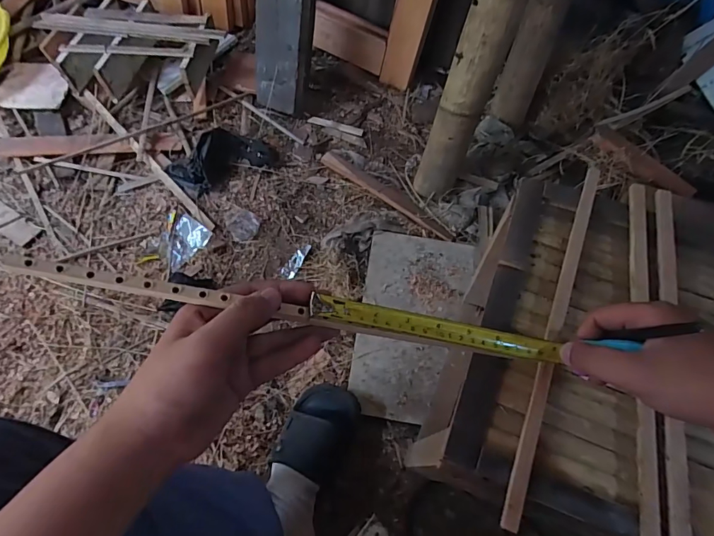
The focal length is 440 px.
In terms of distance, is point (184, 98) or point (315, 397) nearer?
point (315, 397)

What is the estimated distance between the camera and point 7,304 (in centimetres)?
80.0

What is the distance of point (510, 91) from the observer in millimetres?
951

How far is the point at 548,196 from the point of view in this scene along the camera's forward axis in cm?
50.9

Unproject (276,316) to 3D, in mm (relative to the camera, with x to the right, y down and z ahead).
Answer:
(-57, 34, 309)

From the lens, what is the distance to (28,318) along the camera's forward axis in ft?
2.583

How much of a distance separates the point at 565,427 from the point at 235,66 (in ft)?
3.535

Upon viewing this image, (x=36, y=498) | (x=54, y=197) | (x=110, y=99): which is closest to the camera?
(x=36, y=498)

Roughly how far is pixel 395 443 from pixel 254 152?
2.148ft

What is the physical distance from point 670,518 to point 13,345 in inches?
37.72

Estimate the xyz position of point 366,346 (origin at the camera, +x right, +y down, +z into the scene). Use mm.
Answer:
(17, 141, 787)

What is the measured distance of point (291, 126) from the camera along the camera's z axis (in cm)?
104.4

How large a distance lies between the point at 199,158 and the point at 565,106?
79.5 cm

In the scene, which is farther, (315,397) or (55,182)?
(55,182)

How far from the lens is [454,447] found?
1.316ft

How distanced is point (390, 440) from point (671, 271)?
48.3 cm

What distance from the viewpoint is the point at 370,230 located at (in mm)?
894

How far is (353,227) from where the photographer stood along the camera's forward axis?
903 millimetres

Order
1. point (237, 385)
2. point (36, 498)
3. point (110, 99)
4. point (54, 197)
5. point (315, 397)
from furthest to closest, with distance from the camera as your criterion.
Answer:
1. point (110, 99)
2. point (54, 197)
3. point (315, 397)
4. point (237, 385)
5. point (36, 498)

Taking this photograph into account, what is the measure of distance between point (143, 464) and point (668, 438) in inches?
17.02

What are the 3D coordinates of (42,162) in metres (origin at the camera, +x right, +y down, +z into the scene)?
(-0.681, -0.229, 0.942)

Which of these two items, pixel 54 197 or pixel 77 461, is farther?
pixel 54 197

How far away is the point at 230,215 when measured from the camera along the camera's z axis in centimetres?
91.2
